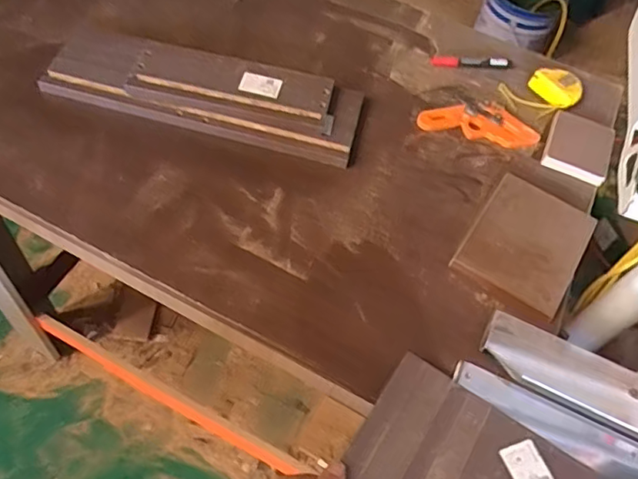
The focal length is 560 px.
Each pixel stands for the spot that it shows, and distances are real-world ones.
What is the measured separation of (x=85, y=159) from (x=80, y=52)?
0.213m

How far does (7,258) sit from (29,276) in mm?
86

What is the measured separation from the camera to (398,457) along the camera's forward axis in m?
0.576

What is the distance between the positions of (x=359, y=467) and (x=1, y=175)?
57.7cm

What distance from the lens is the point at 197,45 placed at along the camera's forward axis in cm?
89.0

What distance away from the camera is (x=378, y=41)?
100.2 centimetres

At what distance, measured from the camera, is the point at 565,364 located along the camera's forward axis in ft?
2.181

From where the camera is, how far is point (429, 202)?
0.806 m

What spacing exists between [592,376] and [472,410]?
0.158 metres

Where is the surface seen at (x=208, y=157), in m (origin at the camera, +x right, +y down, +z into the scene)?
(-0.161, -0.119, 0.805)

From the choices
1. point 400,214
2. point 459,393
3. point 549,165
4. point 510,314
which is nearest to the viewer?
point 459,393

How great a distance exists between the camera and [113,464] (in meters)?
1.300

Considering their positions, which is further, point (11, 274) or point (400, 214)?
point (11, 274)

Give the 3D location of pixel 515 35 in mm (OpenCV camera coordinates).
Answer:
(743, -775, 2164)

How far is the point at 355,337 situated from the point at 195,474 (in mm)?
867

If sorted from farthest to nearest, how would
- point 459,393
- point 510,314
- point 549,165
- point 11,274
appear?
1. point 11,274
2. point 549,165
3. point 510,314
4. point 459,393

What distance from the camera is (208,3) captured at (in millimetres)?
993

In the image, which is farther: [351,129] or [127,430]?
[127,430]

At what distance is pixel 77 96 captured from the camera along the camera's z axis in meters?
0.831

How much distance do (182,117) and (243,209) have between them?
18.5 centimetres

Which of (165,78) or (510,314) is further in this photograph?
(165,78)

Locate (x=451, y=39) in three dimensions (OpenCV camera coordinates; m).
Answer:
(0.240, -0.363, 1.032)

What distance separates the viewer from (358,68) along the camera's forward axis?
95.7cm
